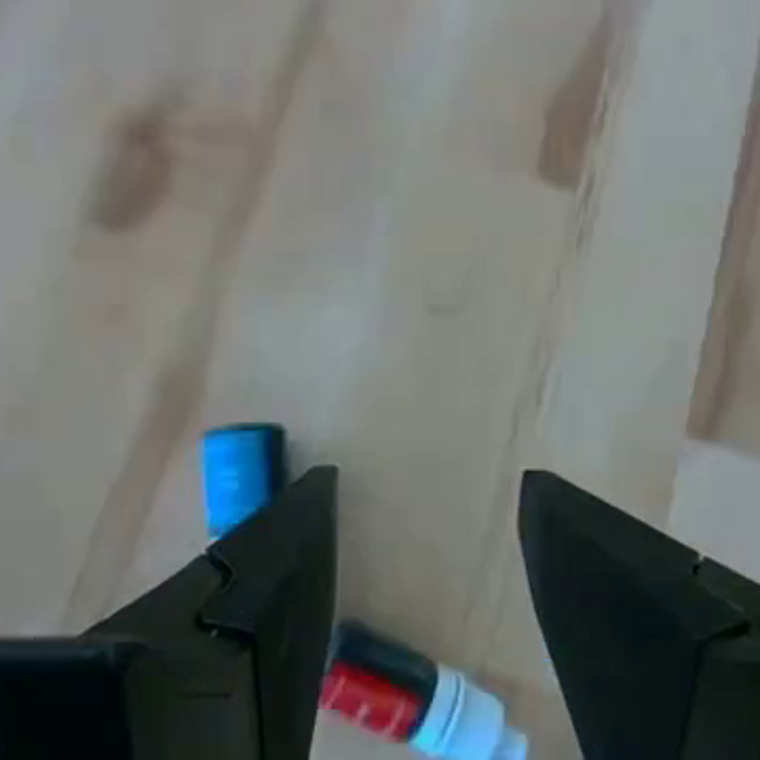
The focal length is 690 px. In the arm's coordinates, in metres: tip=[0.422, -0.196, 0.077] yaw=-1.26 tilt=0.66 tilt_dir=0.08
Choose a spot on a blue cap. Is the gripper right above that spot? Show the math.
Blue cap: at (243, 476)
Spot straight below the gripper: (379, 535)
Error right in the picture ~ -0.033 m
Error up in the picture ~ 0.012 m
Picture right, in the arm's axes = (cos(yaw), sin(yaw)) = (cos(-1.26), sin(-1.26)) = (0.306, -0.952)
Picture up, in the arm's axes = (-sin(yaw), cos(yaw)) = (0.952, 0.306)
Move = error right * picture right + error up * picture up = -0.033 * (0.306, -0.952) + 0.012 * (0.952, 0.306) = (0.001, 0.035) m
New position = tip + move = (0.422, -0.196) + (0.001, 0.035) = (0.423, -0.161) m
Distance to move = sqrt(0.001**2 + 0.035**2) = 0.035 m
Lined up (within 0.02 m)? 0.035 >= 0.02, so no
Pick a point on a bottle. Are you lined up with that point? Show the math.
Bottle: at (395, 693)
Spot straight below the gripper: (379, 535)
Error right in the picture ~ 0.001 m
Error up in the picture ~ -0.034 m
Picture right, in the arm's axes = (cos(yaw), sin(yaw)) = (cos(-1.26), sin(-1.26)) = (0.306, -0.952)
Picture up, in the arm's axes = (-sin(yaw), cos(yaw)) = (0.952, 0.306)
Move = error right * picture right + error up * picture up = 0.001 * (0.306, -0.952) + (-0.034) * (0.952, 0.306) = (-0.032, -0.011) m
New position = tip + move = (0.422, -0.196) + (-0.032, -0.011) = (0.390, -0.207) m
Distance to move = sqrt((-0.032)**2 + (-0.011)**2) = 0.034 m
Lined up (within 0.02 m)? 0.034 >= 0.02, so no
